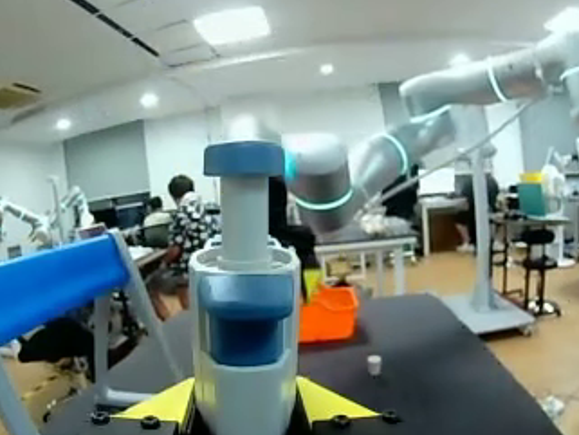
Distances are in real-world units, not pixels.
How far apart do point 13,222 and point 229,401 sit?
18.865 feet

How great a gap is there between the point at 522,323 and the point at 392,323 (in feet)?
6.367

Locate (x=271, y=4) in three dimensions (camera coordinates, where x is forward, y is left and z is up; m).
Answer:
(2.896, 0.104, 1.810)

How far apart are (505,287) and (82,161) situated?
633.5 cm

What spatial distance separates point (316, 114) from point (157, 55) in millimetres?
2652

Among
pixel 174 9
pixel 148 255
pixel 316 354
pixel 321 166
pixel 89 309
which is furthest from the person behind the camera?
pixel 174 9

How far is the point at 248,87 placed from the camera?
16.607 ft

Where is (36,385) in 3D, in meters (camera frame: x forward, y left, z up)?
(1.967, 1.660, -1.119)

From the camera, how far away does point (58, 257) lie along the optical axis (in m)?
0.348

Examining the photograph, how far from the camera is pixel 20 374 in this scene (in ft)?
6.935

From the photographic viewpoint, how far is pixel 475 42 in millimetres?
3776

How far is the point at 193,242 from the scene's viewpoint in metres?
2.647

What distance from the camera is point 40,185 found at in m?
5.301

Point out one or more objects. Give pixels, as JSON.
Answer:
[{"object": "pipette", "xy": [244, 322]}]

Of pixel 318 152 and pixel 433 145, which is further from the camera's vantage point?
pixel 433 145

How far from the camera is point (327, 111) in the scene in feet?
18.142

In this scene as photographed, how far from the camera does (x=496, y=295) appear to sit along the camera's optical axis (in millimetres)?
2638

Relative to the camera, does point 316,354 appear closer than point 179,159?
Yes
